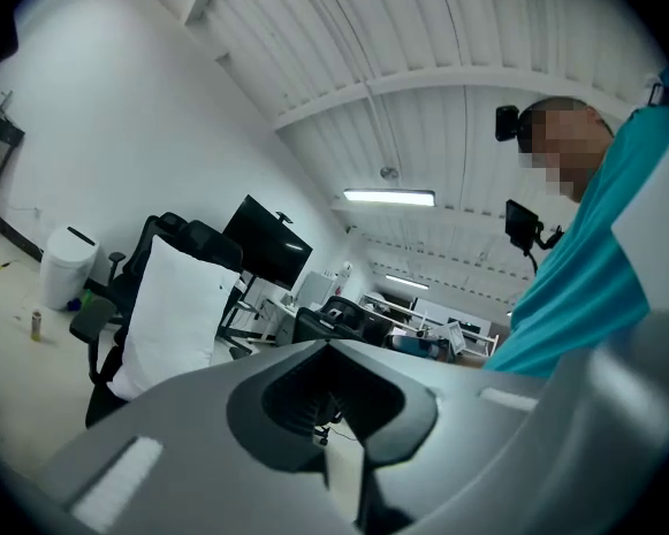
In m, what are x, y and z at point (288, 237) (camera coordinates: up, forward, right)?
(0.385, 2.174, -0.594)

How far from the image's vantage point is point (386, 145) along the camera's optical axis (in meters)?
1.702

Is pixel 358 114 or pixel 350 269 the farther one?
pixel 350 269

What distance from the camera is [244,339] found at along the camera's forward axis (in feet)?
7.532

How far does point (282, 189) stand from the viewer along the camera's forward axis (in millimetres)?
2324

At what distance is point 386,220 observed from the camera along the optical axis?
3.059 metres

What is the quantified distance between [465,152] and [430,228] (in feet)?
4.852

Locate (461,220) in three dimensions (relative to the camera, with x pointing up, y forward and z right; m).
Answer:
(0.622, 1.996, 1.708)

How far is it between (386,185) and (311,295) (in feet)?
6.893

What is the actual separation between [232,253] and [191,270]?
0.281m

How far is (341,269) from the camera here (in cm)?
366.2

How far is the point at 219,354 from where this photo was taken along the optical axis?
1624mm

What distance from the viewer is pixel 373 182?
2.365m

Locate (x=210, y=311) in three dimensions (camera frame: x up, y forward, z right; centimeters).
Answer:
(-18.5, 62.0, -51.1)

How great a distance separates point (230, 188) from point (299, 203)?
1.124m

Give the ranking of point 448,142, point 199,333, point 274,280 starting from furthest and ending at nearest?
1. point 274,280
2. point 448,142
3. point 199,333

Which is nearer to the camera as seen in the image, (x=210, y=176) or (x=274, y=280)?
(x=210, y=176)

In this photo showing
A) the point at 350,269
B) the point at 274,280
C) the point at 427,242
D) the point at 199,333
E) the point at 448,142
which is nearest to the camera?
the point at 199,333

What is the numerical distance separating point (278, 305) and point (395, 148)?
255.7 centimetres

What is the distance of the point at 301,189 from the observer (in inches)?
102.13

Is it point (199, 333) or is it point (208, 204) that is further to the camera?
point (208, 204)

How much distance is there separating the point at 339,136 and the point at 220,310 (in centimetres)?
223.5

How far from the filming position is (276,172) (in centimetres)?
216.7
